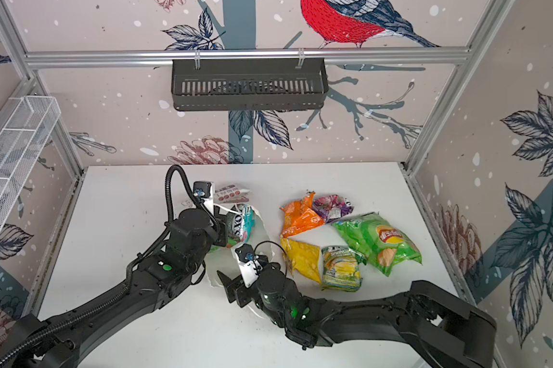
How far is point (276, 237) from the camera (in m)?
1.018
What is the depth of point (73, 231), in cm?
107.5
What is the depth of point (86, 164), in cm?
125.0
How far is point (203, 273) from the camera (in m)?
0.709
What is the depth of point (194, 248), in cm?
62.7
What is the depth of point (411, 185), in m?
1.229
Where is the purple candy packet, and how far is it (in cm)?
(324, 203), 103.6 cm
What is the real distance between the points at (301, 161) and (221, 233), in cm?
63.1
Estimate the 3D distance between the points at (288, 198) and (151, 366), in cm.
62.6
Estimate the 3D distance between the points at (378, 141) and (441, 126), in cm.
18.6
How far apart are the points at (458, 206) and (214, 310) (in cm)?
76.1
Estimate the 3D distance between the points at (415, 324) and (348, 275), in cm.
44.7
